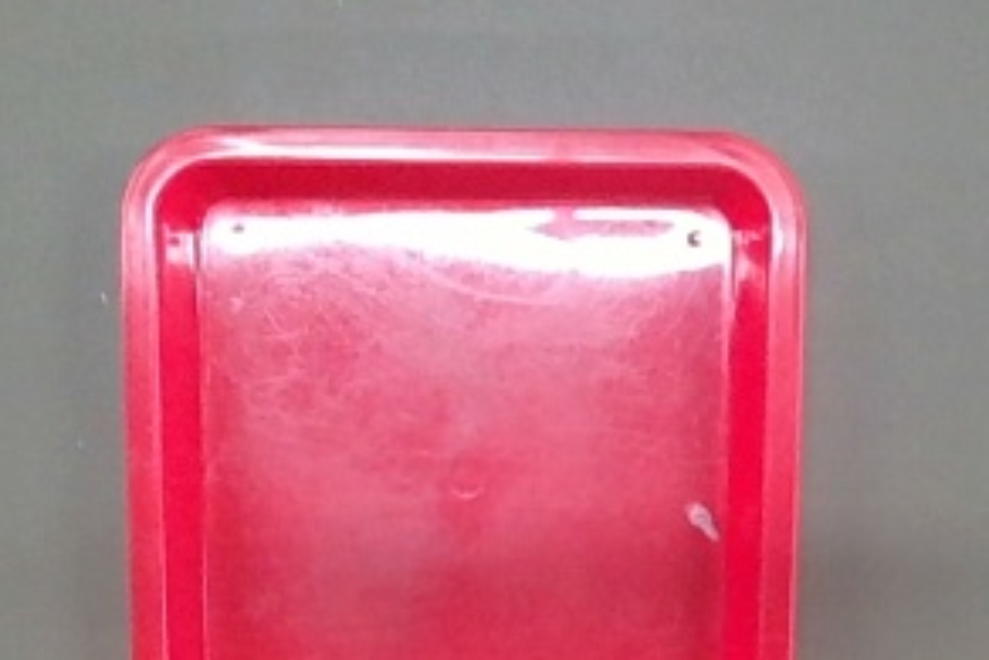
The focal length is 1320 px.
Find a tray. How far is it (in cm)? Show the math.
Position in the image: (167, 539)
Opposite edges: (130, 541), (797, 541)
Size in pixels = 797 − 130 = 667 px
True size ≈ 26.5 cm
Distance = focal length × true size / size in pixels = 1320 × 26.5 / 667 = 52.4 cm
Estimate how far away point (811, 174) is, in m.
0.535
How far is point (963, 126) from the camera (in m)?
0.534
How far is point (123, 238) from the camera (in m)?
0.505
